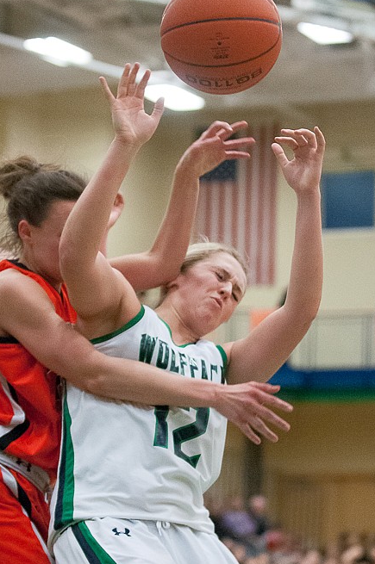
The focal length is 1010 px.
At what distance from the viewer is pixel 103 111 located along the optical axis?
59.5 feet

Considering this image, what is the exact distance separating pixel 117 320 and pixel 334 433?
1715cm

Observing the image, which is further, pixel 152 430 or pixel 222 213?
pixel 222 213

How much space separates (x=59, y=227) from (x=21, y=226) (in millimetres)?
136

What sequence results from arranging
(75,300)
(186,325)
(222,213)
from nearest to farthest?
(75,300) < (186,325) < (222,213)

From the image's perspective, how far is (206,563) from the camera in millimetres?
2887

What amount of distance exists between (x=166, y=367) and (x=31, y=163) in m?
0.82

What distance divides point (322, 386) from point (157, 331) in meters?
15.4

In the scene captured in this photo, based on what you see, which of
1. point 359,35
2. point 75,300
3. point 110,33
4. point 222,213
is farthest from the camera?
point 222,213

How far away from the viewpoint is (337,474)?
64.4ft

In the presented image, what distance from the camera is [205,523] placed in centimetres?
300

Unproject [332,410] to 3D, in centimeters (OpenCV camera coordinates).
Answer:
(280, 248, 1953)

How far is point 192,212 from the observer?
3583 millimetres

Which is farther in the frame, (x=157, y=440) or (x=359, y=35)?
(x=359, y=35)

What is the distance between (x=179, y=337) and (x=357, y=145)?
54.8 ft

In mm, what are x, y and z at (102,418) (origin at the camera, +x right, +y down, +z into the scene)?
(-244, 392, 2892)

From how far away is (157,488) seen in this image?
9.29ft

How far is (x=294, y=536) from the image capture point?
19.1 meters

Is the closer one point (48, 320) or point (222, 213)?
point (48, 320)

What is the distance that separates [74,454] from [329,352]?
622 inches

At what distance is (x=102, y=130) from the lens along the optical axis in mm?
17972

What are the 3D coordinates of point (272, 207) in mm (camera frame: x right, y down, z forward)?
(1605, -1394, 19066)

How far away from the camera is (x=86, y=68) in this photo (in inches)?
640
